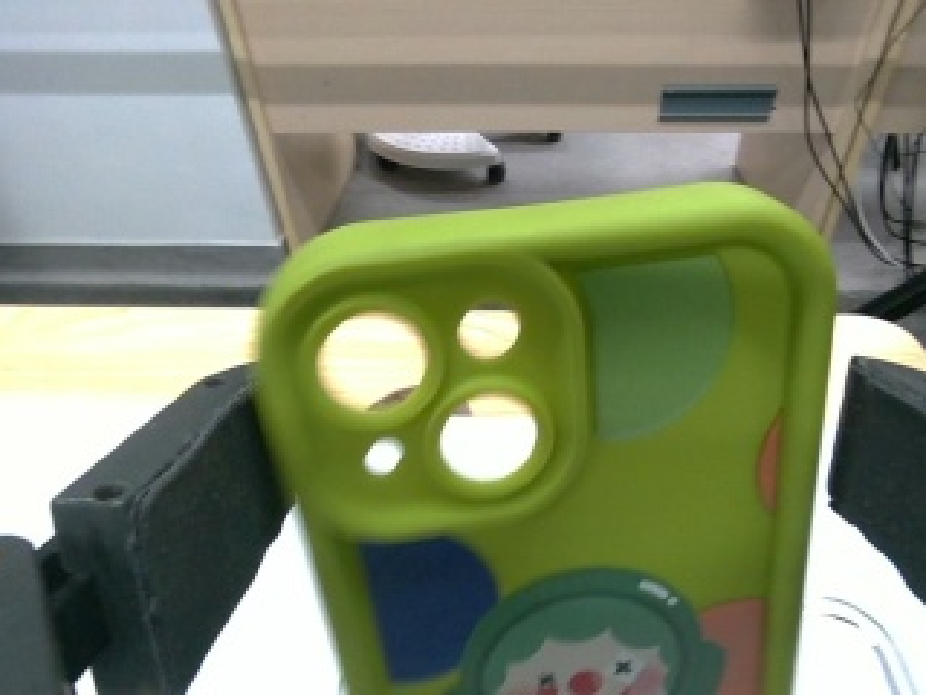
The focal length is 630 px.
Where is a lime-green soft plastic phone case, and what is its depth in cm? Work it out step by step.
Pixel: (557, 502)
Opposite edges: (270, 440), (817, 440)
Apparent size = 817 − 270 = 547 px
Real size ≈ 7.1 cm
Distance from the camera = focal length × real size / apparent size = 630 × 7.1 / 547 = 8.2 cm
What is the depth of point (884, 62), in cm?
111.9
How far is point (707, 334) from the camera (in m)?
0.078
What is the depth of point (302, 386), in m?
0.078
